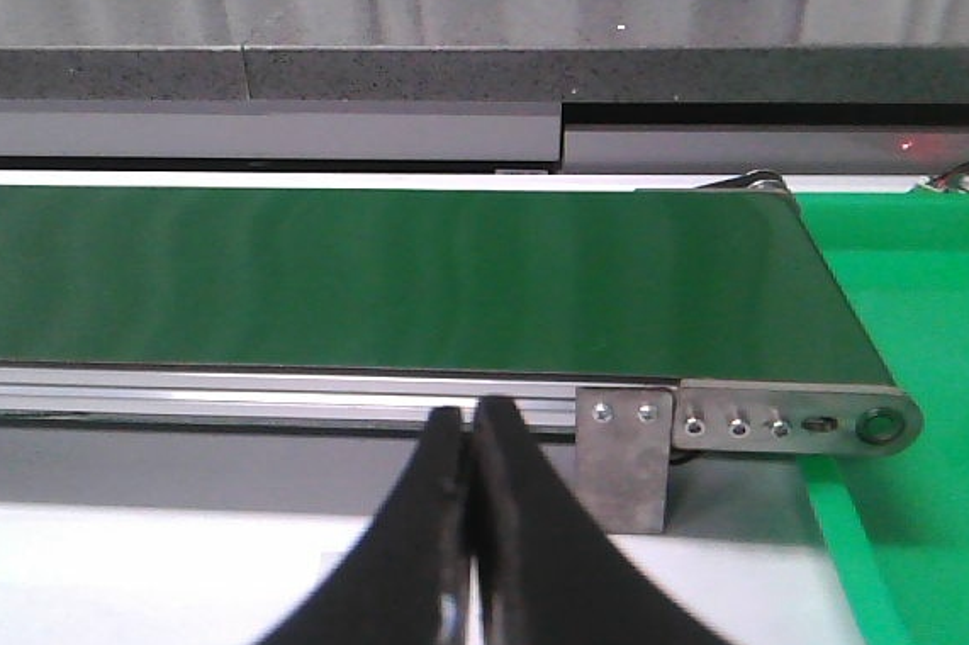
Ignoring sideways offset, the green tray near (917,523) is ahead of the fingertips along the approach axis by 15.2 cm.
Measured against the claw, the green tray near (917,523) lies right.
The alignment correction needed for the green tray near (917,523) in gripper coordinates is 16.4 cm to the right and 13.6 cm down.
